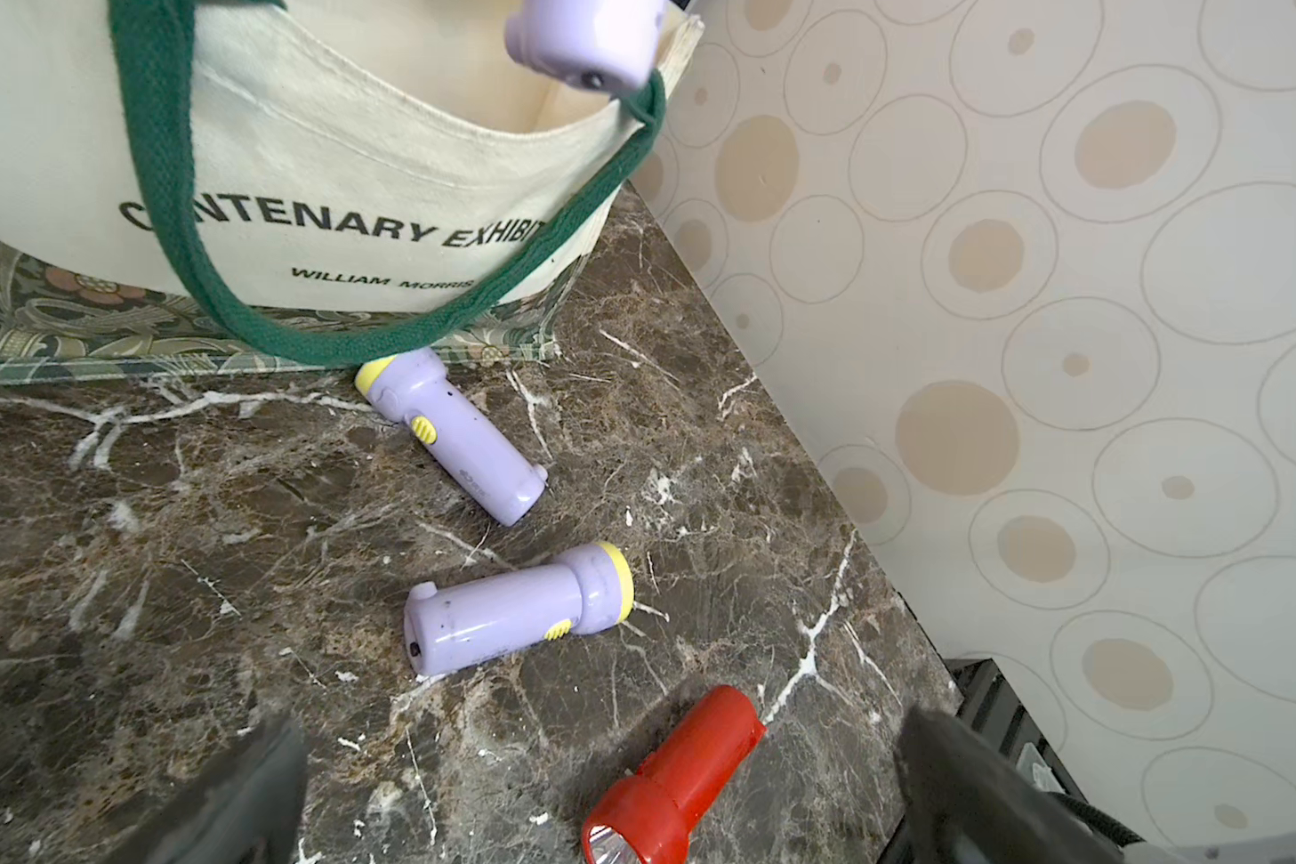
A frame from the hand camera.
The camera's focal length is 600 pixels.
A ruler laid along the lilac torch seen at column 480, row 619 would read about 12 centimetres.
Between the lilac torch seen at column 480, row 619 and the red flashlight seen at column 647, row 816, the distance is 11 centimetres.
